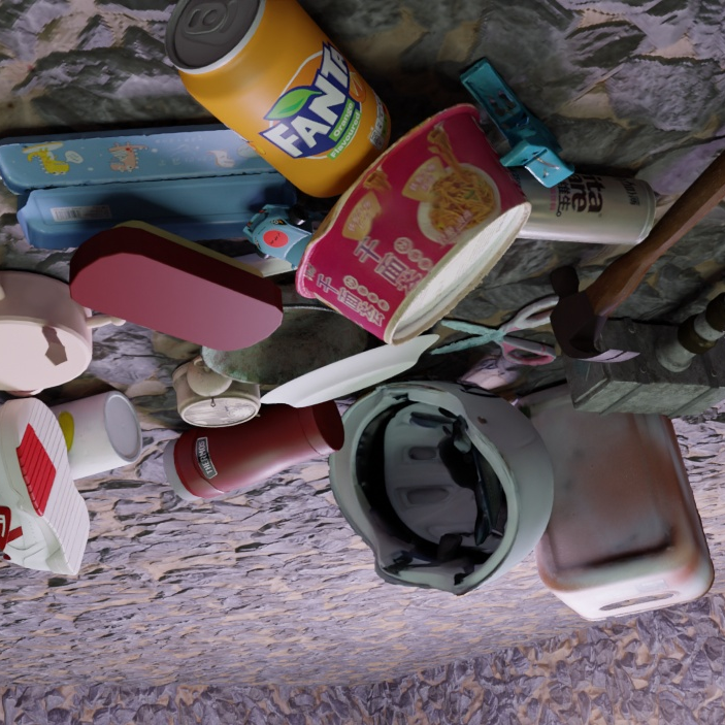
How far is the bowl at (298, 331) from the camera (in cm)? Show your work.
Edge pixels: (209, 367), (339, 314)
Real size across the view ≈ 13.2 cm
Size in the image = sqrt((339 - 209)^2 + (367 - 314)^2) = 140 px
Focal length ≈ 950 px
Distance from the camera = focal length * real size / size in the image = 950 * 13.2 / 140 = 89.6 cm
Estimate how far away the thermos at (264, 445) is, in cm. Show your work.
Edge pixels: (166, 475), (341, 421)
Real size across the view ≈ 21.2 cm
Size in the image = sqrt((341 - 166)^2 + (475 - 421)^2) = 183 px
Distance from the camera = focal length * real size / size in the image = 950 * 21.2 / 183 = 110.1 cm
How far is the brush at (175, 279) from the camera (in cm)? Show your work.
Edge pixels: (75, 252), (282, 320)
Real size across the view ≈ 17.2 cm
Size in the image = sqrt((282 - 75)^2 + (320 - 252)^2) = 218 px
Distance from the camera = focal length * real size / size in the image = 950 * 17.2 / 218 = 75.0 cm
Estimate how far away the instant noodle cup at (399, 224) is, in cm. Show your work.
Edge pixels: (296, 291), (477, 109)
Real size across the view ≈ 17.9 cm
Size in the image = sqrt((477 - 296)^2 + (291 - 109)^2) = 257 px
Distance from the camera = focal length * real size / size in the image = 950 * 17.9 / 257 = 66.2 cm
